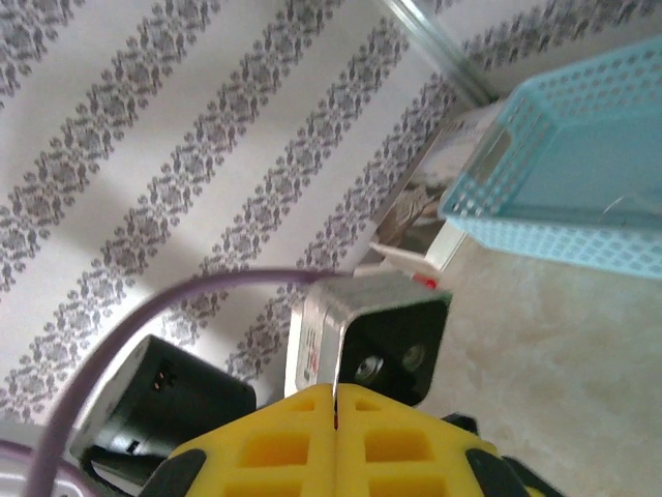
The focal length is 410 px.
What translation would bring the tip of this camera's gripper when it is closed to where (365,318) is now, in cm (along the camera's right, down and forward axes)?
(0.9, -1.7, 2.3)

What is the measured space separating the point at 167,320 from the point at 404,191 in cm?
44.9

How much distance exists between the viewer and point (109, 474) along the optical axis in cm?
16.0

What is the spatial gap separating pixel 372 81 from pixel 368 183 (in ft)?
0.576

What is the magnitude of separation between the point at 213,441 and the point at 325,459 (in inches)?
0.75

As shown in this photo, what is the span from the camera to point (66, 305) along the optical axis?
61.1 cm

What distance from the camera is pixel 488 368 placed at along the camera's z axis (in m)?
0.406

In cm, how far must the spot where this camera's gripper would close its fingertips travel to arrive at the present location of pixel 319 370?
3.8

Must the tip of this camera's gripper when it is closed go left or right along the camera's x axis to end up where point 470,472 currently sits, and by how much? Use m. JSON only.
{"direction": "right", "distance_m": 0.019}

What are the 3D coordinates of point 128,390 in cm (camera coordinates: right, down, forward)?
(-7.9, 5.3, 15.7)

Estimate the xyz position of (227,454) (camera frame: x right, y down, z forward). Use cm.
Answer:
(-1.6, 3.1, 6.3)

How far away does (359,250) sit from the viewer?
2.473ft

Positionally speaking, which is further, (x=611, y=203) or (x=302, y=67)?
(x=302, y=67)

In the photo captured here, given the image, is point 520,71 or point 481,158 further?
point 520,71

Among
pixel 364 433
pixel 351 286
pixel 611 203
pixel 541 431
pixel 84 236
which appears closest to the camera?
pixel 364 433

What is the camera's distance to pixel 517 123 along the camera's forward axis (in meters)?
0.505

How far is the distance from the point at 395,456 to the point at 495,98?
2.645 feet

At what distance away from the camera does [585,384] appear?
1.062 ft

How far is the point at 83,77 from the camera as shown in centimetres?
56.4

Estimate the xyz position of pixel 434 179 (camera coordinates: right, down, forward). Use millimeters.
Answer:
(161, -114, 633)

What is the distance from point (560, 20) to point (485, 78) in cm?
19.1

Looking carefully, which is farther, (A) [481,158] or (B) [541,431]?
(A) [481,158]

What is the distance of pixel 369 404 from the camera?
0.265 feet

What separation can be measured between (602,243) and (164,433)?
13.03 inches

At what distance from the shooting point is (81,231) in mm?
598

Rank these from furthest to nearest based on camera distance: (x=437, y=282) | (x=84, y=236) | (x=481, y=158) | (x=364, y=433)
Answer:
1. (x=84, y=236)
2. (x=437, y=282)
3. (x=481, y=158)
4. (x=364, y=433)

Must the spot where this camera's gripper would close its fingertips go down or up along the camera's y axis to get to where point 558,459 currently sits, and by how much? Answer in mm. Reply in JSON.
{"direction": "down", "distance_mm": 123}
